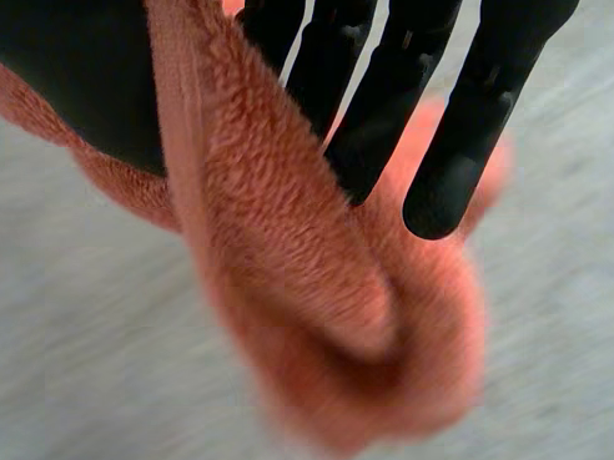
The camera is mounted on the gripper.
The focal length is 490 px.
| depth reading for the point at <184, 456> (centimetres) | 48.1 |
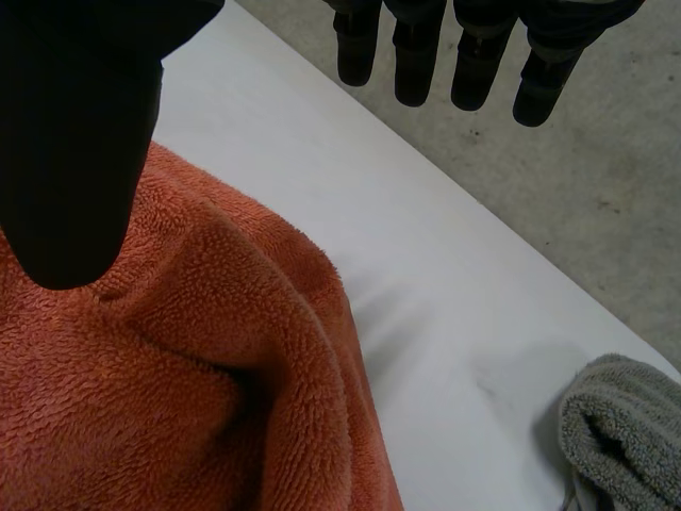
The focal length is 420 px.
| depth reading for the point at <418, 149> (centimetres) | 68.8 |
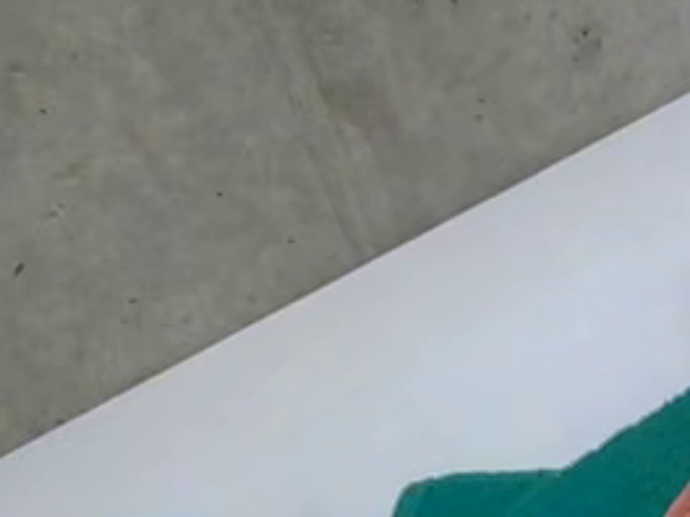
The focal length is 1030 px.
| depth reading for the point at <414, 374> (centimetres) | 54.6 |
